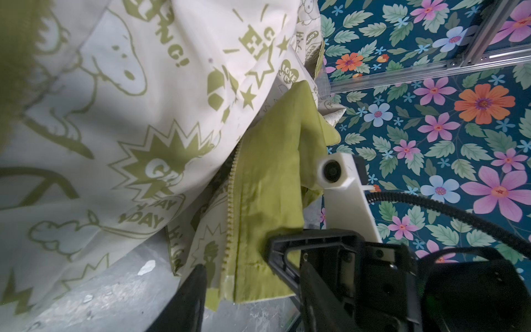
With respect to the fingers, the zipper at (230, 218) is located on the left.
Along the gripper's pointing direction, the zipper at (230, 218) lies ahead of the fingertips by 0.039 m.
